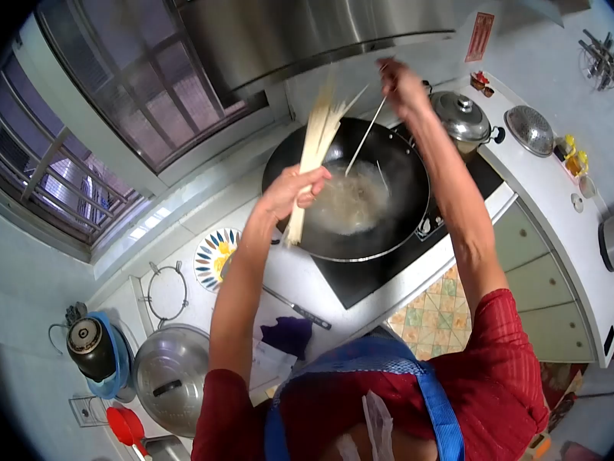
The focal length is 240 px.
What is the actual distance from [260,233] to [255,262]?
45mm

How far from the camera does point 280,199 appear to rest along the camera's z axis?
367 millimetres

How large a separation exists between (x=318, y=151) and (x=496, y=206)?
0.72m

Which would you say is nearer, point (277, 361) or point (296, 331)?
point (277, 361)

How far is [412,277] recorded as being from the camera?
620 mm

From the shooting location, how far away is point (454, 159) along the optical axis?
270 mm

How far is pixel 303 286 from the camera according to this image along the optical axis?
66.4 centimetres

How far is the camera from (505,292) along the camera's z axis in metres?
0.20

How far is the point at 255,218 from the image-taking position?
362mm

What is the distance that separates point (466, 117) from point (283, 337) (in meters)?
0.84

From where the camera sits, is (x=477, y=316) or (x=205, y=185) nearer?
(x=477, y=316)

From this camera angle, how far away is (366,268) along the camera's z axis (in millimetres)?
805

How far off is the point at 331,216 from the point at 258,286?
32.2 cm

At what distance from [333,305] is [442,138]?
50.3 cm

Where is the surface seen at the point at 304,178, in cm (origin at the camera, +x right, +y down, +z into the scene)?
(-0.4, -8.2, 37.2)

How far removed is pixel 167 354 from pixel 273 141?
74.1 centimetres

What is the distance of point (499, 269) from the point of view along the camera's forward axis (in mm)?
227

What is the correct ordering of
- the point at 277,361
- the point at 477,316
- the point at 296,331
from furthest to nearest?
1. the point at 296,331
2. the point at 277,361
3. the point at 477,316

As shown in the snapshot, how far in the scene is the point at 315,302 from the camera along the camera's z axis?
639mm

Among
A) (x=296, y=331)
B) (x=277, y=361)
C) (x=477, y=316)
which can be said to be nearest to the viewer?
(x=477, y=316)

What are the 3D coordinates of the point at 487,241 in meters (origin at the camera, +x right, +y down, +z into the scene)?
(0.247, 0.016, 0.255)

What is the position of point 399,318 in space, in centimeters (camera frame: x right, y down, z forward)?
(53.5, 52.3, 124.4)
